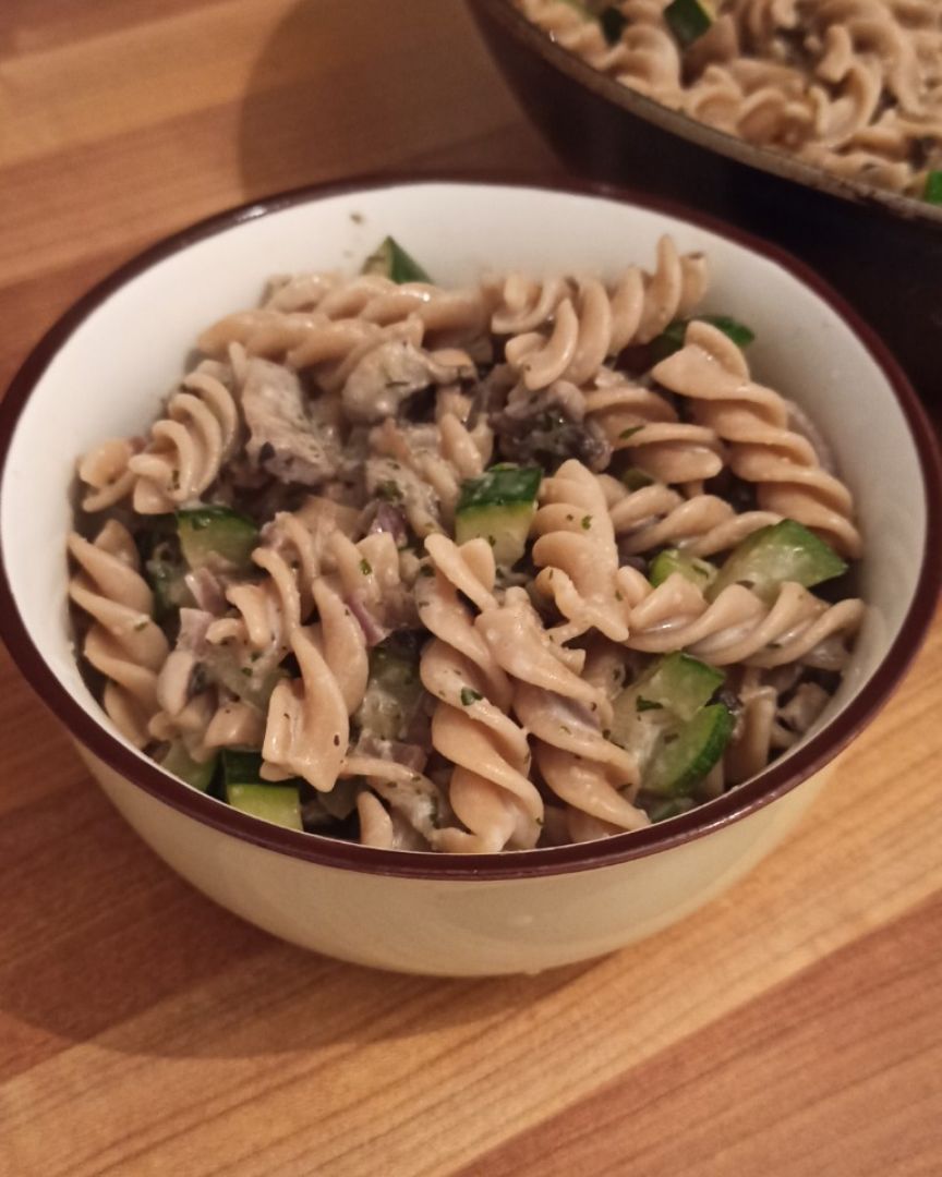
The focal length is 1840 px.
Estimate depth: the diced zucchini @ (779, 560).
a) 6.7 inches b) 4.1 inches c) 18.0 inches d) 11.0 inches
d
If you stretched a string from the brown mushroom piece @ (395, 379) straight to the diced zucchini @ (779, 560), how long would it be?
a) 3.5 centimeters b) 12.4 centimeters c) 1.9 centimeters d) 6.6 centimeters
d
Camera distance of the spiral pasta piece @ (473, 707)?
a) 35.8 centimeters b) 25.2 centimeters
b
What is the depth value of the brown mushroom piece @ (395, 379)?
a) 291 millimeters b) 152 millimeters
a
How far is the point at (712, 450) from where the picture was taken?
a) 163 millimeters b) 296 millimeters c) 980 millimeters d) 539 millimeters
b
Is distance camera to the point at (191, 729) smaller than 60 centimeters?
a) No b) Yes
b
